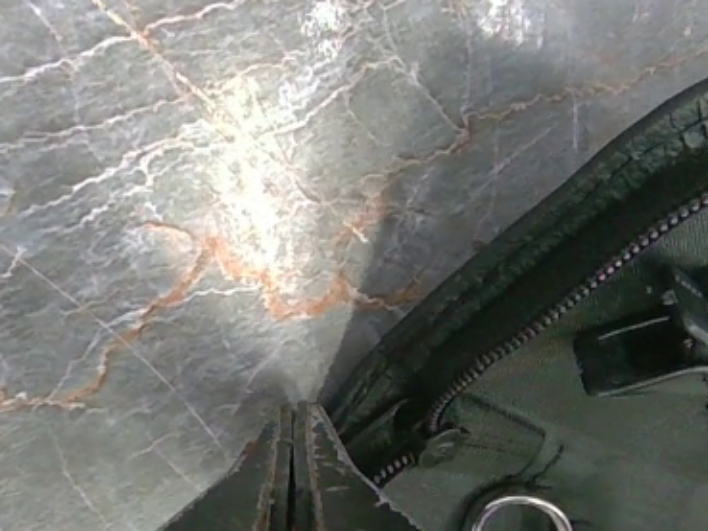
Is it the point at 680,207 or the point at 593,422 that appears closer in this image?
the point at 680,207

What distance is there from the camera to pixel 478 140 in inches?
5.84

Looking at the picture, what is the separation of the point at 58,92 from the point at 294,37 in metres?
0.039

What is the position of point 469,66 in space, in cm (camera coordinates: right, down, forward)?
(2.1, -3.6, 14.3)

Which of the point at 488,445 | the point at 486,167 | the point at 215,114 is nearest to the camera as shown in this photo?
the point at 215,114

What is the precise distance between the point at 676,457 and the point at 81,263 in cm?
15.7

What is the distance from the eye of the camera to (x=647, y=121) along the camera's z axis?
158mm

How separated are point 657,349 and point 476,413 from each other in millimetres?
43

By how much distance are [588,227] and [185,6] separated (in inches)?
3.56

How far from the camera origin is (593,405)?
17.8 centimetres

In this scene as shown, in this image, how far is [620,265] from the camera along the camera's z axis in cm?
15.6

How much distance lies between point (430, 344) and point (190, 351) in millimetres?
49

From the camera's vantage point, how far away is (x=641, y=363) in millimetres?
170

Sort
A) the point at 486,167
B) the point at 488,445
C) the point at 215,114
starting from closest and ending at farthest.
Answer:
1. the point at 215,114
2. the point at 486,167
3. the point at 488,445

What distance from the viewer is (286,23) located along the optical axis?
0.126 metres

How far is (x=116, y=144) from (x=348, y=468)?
0.207 feet

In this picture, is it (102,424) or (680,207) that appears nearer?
(102,424)

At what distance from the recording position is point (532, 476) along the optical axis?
180 mm

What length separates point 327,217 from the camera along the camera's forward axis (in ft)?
0.459

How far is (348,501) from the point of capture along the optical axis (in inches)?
3.72

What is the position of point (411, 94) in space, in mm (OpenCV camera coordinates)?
(10, -31, 140)

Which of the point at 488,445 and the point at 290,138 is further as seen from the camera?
the point at 488,445

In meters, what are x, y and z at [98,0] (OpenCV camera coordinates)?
(-0.038, -0.040, 0.114)
